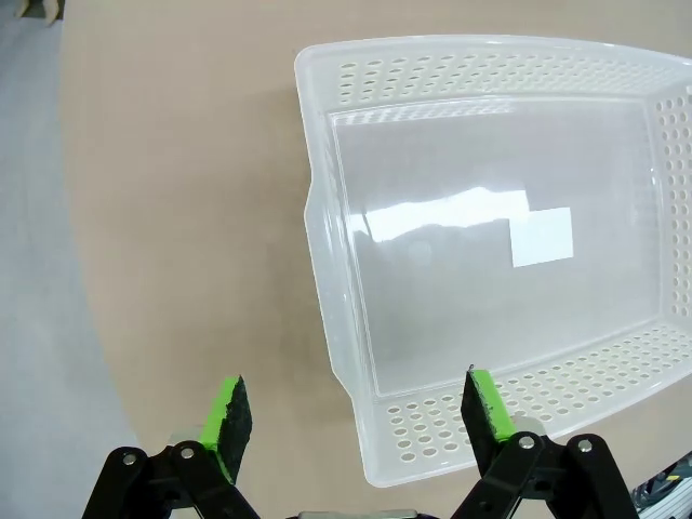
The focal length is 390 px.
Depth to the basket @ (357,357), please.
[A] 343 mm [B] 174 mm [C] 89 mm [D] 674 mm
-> [B] 174 mm
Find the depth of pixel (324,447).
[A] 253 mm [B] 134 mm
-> [A] 253 mm
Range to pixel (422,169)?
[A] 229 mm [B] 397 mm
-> [A] 229 mm
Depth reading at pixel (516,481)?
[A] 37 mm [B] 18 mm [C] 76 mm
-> [C] 76 mm
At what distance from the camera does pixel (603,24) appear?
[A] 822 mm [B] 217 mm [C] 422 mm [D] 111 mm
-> [B] 217 mm
